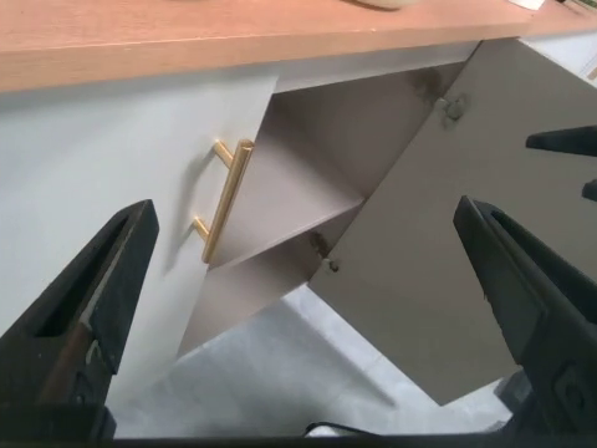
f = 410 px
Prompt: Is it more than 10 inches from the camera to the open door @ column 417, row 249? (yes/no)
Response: Yes.

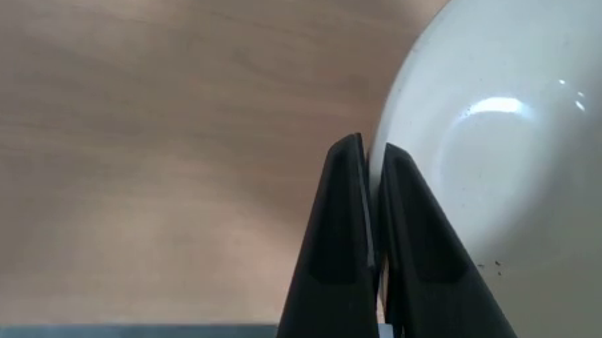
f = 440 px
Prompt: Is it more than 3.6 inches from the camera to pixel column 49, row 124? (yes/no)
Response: Yes.

